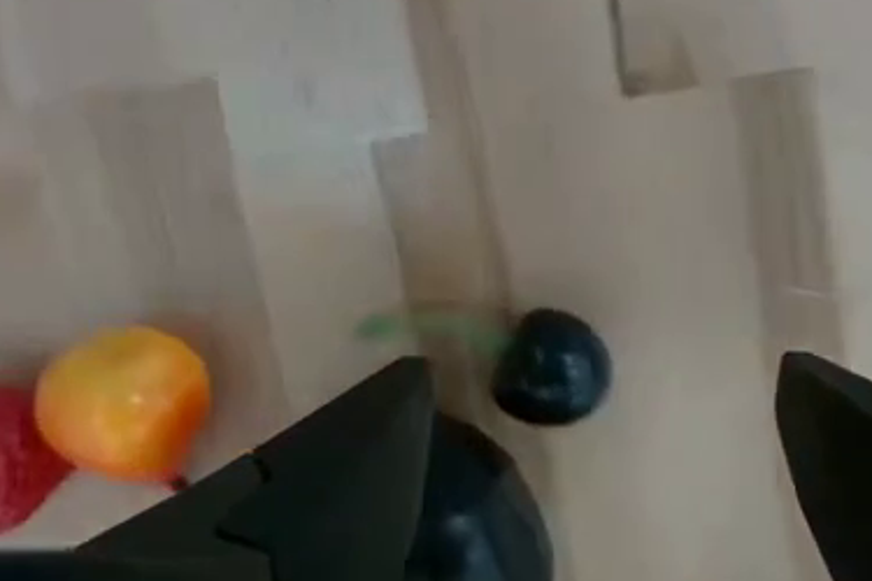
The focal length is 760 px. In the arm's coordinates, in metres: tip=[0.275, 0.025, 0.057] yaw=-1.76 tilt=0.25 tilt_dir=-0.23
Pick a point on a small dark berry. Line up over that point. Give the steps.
Small dark berry: at (549, 366)
Spot straight below the gripper: (596, 331)
Error right in the picture ≈ -0.010 m
Error up in the picture ≈ -0.006 m
Picture right, in the arm's axes = (cos(yaw), sin(yaw)) = (cos(-1.76), sin(-1.76)) = (-0.188, -0.982)
Picture up, in the arm's axes = (-sin(yaw), cos(yaw)) = (0.982, -0.188)
Move = error right · picture right + error up · picture up = -0.010 · (-0.188, -0.982) + (-0.006) · (0.982, -0.188) = (-0.004, 0.011) m
Target = tip + move = (0.275, 0.025) + (-0.004, 0.011) = (0.271, 0.036) m
Length of the move = √((-0.004)² + 0.011²) = 0.012 m
Lined up before moving (within 0.02 m)? 0.012 < 0.02, so yes
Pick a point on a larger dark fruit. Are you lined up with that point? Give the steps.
Larger dark fruit: at (473, 554)
Spot straight below the gripper: (596, 331)
Error right in the picture ≈ -0.024 m
Error up in the picture ≈ -0.040 m
Picture right, in the arm's axes = (cos(yaw), sin(yaw)) = (cos(-1.76), sin(-1.76)) = (-0.188, -0.982)
Picture up, in the arm's axes = (-sin(yaw), cos(yaw)) = (0.982, -0.188)
Move = error right · picture right + error up · picture up = -0.024 · (-0.188, -0.982) + (-0.040) · (0.982, -0.188) = (-0.035, 0.031) m
Target = tip + move = (0.275, 0.025) + (-0.035, 0.031) = (0.240, 0.056) m
Length of the move = √((-0.035)² + 0.031²) = 0.047 m
Lined up (within 0.02 m)? 0.047 ≥ 0.02, so no
